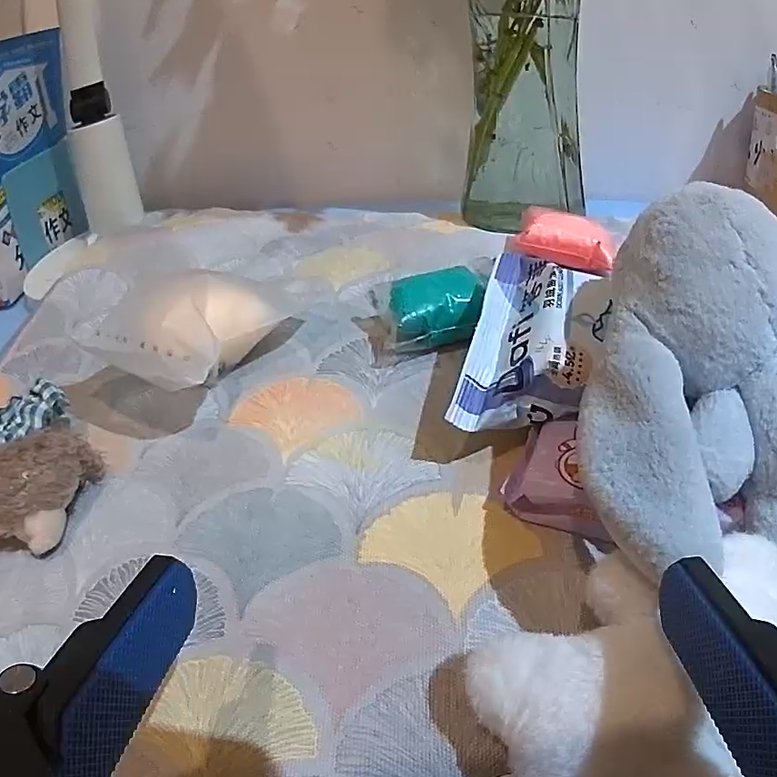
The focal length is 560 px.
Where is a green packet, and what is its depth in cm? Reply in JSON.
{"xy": [435, 307], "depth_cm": 24.2}
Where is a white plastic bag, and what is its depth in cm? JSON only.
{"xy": [185, 329], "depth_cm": 21.2}
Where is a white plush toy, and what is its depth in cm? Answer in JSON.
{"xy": [603, 738], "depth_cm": 9.8}
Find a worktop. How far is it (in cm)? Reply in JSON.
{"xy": [285, 538], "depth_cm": 17.6}
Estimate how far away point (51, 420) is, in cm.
18.4
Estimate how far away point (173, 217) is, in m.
0.399
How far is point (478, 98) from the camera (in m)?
0.346
